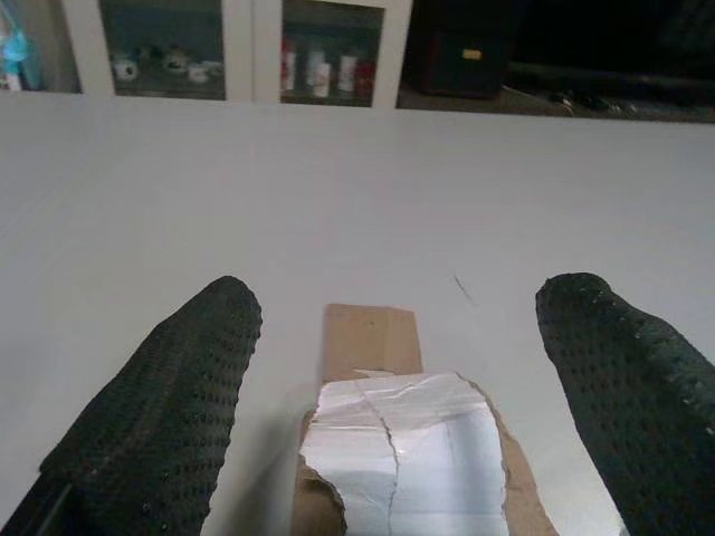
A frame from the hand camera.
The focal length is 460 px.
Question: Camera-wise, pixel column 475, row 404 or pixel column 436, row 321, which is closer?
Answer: pixel column 475, row 404

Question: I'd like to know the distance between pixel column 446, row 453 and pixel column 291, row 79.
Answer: 100.2 centimeters

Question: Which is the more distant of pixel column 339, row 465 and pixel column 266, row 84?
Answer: pixel column 266, row 84

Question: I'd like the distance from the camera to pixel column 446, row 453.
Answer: 13.5 centimeters

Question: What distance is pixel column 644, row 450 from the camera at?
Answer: 6.7 centimeters

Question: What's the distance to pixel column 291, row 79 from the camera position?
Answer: 99.9 centimeters

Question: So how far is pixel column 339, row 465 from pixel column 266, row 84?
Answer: 97.1 centimeters

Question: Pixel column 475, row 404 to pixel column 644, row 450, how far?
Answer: 8.7 centimeters

